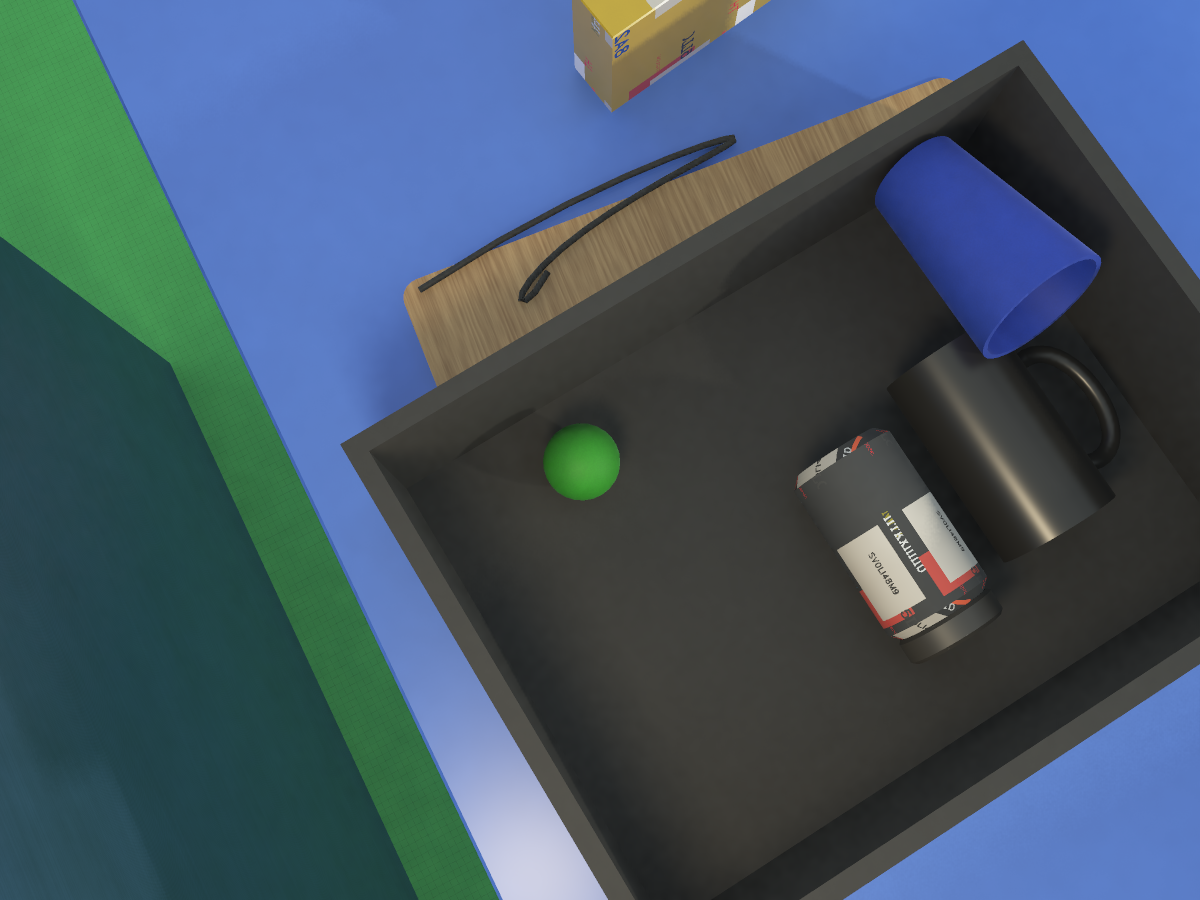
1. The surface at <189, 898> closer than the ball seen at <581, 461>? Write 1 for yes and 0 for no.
0
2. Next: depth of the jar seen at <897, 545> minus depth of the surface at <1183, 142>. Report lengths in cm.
-11.0cm
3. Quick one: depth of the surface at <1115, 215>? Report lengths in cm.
63.5cm
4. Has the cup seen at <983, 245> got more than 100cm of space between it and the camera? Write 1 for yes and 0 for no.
0
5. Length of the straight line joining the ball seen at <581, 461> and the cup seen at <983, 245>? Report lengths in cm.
23.3cm
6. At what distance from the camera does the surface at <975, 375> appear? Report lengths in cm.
66.1cm
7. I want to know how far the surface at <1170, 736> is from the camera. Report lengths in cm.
69.7cm
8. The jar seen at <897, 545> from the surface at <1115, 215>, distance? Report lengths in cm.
19.9cm
